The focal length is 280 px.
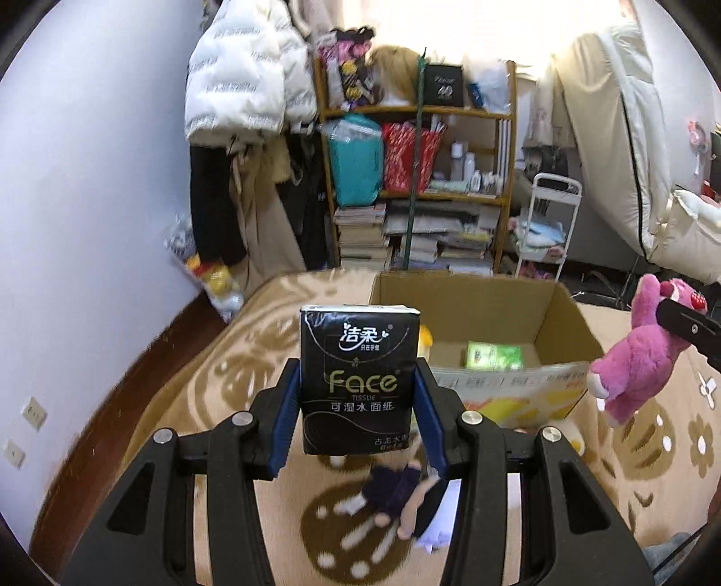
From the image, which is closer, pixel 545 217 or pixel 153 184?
pixel 153 184

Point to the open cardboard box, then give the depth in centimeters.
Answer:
[563,316], 27.1 centimeters

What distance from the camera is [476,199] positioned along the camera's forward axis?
35.86 inches

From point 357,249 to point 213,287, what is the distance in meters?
0.604

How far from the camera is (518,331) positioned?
337mm

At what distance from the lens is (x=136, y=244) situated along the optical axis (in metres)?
0.772

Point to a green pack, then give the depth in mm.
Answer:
(493, 356), 299 mm

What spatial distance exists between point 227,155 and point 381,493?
3.176 feet

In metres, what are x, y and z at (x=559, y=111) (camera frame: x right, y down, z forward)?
(0.815, -0.735, 0.709)

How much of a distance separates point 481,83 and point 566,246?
64.0 cm

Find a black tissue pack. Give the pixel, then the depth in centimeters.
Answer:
[358,378], 9.9 centimeters

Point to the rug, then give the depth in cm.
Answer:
(180,428), 28.2 cm

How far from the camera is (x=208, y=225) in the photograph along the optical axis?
33.49 inches

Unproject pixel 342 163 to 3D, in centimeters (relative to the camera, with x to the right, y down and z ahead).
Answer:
(-4.9, -44.3, 87.4)

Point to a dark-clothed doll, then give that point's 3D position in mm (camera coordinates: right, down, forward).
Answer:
[401, 496], at (38, 174, 191)

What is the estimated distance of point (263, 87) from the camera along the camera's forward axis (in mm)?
553

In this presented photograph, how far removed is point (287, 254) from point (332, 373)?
1026 millimetres

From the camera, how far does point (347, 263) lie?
3.777 ft

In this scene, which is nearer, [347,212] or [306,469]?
[306,469]

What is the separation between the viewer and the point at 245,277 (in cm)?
104.8

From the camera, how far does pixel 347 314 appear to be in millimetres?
100

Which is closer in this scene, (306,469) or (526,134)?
(306,469)
